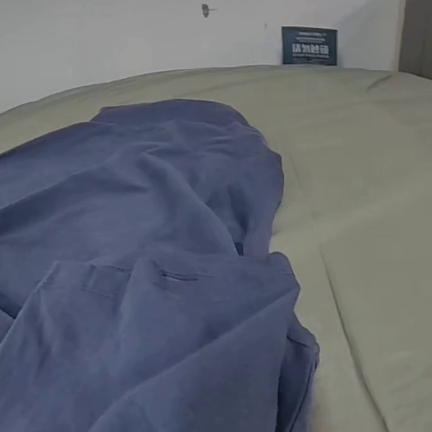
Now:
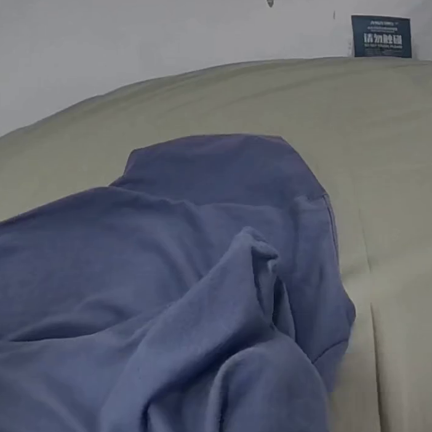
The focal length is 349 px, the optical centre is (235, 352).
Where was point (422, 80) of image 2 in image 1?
[348, 81]
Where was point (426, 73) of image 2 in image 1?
[351, 76]
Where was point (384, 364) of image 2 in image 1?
[339, 295]
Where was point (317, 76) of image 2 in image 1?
[249, 79]
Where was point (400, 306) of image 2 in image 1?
[346, 249]
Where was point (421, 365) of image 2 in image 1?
[374, 295]
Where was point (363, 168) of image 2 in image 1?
[298, 147]
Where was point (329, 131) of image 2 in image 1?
[263, 119]
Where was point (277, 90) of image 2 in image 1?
[211, 89]
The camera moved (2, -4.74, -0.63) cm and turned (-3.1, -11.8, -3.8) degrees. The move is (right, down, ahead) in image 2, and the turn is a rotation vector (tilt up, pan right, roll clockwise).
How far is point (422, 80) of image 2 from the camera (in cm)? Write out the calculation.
Same point in image 1: (348, 81)
Lens distortion: too large to triangulate
Depth ≈ 46.0 cm
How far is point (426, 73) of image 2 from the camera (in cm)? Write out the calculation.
Same point in image 1: (351, 76)
Lens distortion: too large to triangulate
Depth ≈ 49.0 cm
